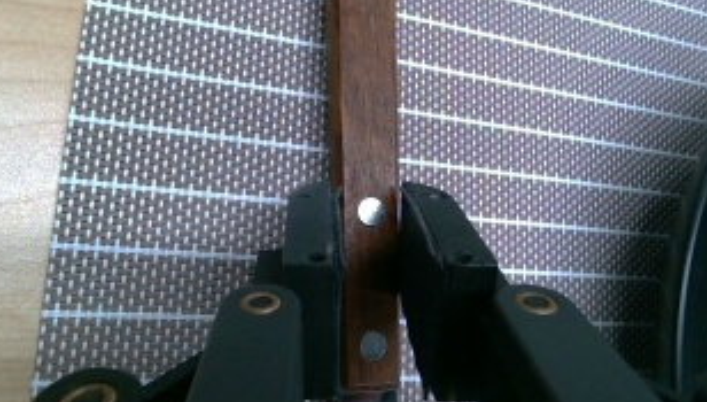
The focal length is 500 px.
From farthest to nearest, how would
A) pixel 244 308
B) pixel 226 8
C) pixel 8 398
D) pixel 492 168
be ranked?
pixel 492 168 → pixel 226 8 → pixel 8 398 → pixel 244 308

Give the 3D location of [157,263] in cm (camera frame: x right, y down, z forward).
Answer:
(-4.0, 1.3, 10.0)

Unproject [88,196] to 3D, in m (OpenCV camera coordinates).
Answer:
(-0.053, -0.001, 0.097)

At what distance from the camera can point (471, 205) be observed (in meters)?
0.129

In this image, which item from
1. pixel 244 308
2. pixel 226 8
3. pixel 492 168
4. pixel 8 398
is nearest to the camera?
pixel 244 308

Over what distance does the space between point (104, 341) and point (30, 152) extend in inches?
1.57

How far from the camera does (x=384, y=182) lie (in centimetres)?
9.8

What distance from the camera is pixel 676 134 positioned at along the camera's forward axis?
0.161 m

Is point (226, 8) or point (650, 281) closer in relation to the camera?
point (226, 8)

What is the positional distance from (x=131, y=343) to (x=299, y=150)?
2.12 inches

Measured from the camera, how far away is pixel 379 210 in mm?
96

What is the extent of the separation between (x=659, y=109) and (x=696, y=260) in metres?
0.050

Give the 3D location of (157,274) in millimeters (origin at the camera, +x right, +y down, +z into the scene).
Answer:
(-40, 15, 100)

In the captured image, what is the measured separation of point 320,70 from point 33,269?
74 millimetres

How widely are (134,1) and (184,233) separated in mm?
52

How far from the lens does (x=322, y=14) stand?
119 mm

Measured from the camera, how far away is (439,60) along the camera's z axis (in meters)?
0.132

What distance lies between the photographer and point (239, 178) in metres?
0.108

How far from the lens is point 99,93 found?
0.100 metres

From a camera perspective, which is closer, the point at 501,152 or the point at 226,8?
the point at 226,8

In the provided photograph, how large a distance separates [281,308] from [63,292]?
5.3 centimetres

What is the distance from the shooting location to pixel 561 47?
0.148 metres
